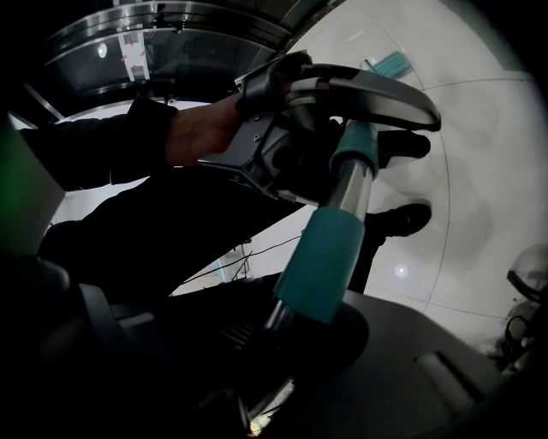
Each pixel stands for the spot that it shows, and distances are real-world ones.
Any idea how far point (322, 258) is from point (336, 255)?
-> 0.8 cm
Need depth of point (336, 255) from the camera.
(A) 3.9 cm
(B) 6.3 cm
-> (B) 6.3 cm
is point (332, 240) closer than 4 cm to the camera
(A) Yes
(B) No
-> (B) No
